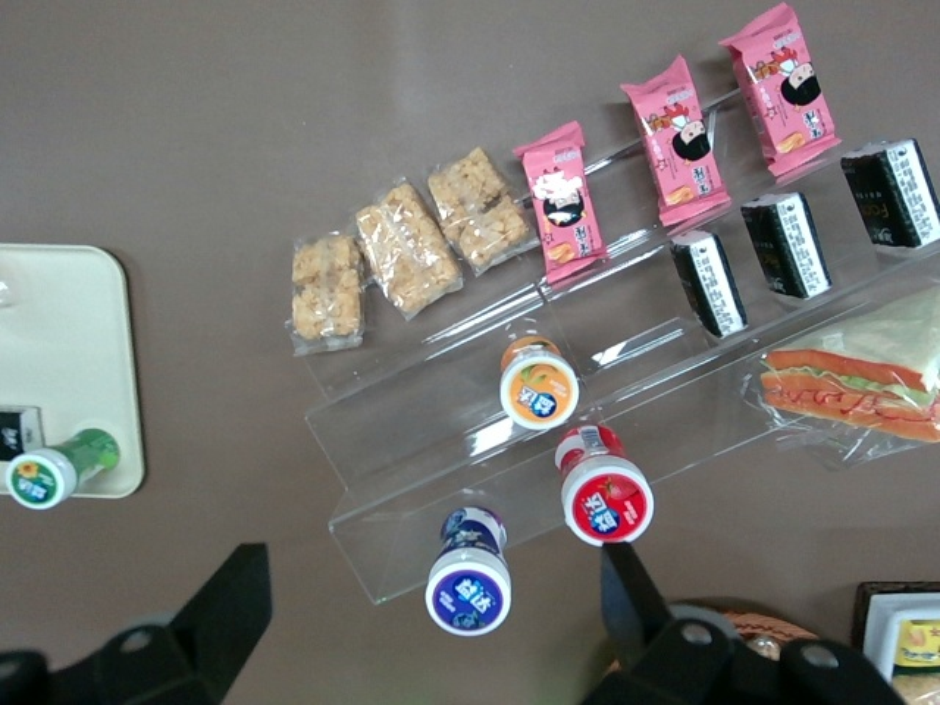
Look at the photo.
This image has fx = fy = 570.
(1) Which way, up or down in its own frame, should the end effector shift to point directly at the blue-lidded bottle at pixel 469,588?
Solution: down
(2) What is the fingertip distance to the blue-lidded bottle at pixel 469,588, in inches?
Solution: about 8.9 in
